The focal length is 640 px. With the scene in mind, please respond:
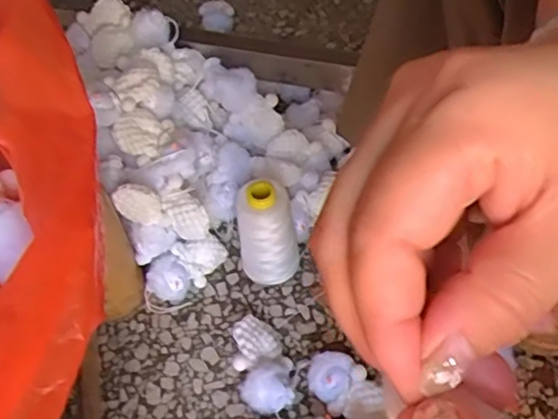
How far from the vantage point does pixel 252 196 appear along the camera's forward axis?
0.558 meters

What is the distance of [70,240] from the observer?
0.218 meters

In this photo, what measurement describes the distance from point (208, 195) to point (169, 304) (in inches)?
4.65

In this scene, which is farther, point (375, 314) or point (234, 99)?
point (234, 99)

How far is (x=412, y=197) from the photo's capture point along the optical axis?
0.469 feet

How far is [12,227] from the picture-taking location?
0.246 meters

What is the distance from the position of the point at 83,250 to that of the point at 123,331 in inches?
16.04

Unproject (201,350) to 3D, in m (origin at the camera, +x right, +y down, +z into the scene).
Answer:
(-0.071, 0.129, 0.591)

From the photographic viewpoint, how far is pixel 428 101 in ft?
0.490

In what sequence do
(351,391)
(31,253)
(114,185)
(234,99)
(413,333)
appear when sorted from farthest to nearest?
(234,99) → (114,185) → (351,391) → (31,253) → (413,333)

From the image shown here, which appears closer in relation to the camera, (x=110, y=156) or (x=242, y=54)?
(x=110, y=156)

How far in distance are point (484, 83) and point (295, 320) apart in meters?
0.482

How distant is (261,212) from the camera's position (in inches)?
21.72

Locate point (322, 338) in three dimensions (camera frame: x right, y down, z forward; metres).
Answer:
(0.040, 0.118, 0.590)

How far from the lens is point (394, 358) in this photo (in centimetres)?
14.8

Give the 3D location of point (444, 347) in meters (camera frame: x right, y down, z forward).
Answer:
(0.038, 0.032, 0.148)

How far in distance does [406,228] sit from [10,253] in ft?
0.548

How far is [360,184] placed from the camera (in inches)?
6.24

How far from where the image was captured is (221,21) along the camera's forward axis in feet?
2.909

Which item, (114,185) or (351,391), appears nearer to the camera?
(351,391)

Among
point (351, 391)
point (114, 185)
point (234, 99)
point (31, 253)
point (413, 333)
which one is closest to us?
point (413, 333)

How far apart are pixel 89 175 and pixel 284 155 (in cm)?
42.6

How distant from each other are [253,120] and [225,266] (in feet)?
0.497
